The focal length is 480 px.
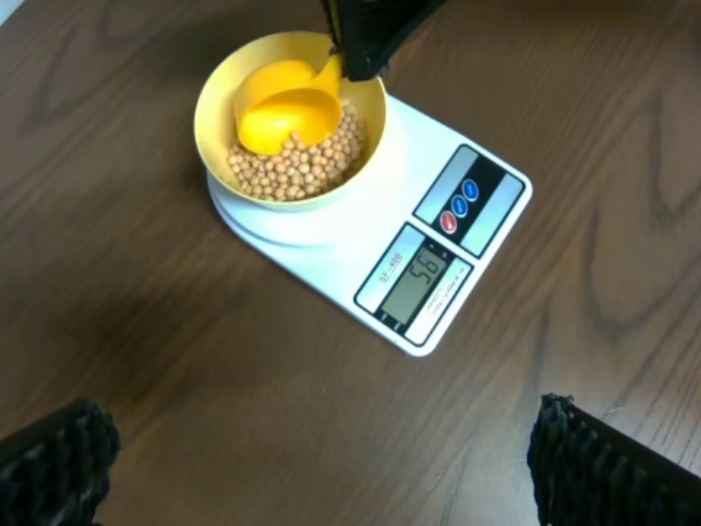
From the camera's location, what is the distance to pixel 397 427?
12.02 inches

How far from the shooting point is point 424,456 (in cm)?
30.0

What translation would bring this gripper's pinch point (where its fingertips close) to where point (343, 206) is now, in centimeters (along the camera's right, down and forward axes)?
(0.1, -7.0, 21.4)

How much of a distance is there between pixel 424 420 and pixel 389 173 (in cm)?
16.5

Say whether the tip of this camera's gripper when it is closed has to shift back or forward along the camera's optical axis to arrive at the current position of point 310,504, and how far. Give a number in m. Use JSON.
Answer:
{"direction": "forward", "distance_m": 0.198}

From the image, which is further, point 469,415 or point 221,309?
point 221,309

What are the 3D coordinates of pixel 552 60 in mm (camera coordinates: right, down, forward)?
(162, -163, 388)

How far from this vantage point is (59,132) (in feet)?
1.262

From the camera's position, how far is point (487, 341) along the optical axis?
0.320m

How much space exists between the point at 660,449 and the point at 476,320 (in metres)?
0.132

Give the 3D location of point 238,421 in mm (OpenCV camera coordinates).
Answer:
(-74, 105, 310)

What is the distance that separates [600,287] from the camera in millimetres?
329

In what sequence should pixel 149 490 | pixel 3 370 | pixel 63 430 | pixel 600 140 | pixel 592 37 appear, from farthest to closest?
pixel 592 37
pixel 600 140
pixel 3 370
pixel 149 490
pixel 63 430

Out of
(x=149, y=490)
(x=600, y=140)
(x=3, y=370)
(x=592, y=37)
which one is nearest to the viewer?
(x=149, y=490)

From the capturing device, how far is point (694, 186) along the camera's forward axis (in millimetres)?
350

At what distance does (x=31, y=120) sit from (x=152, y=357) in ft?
0.787

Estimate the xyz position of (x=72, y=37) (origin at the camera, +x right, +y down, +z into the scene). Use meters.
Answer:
(-0.253, -0.205, 0.415)

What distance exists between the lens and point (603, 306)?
1.068 feet

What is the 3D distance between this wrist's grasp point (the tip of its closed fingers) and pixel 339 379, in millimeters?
225

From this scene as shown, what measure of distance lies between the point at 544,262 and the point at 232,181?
21.8 centimetres

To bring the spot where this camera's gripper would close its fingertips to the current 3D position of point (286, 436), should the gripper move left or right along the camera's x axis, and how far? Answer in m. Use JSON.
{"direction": "left", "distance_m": 0.036}

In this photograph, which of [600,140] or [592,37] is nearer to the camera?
[600,140]

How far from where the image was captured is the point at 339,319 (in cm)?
32.8

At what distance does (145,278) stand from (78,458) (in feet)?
0.907

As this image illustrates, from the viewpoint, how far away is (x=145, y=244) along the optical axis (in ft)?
1.151

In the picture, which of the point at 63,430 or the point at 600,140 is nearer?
the point at 63,430

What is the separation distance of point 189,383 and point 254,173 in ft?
0.490
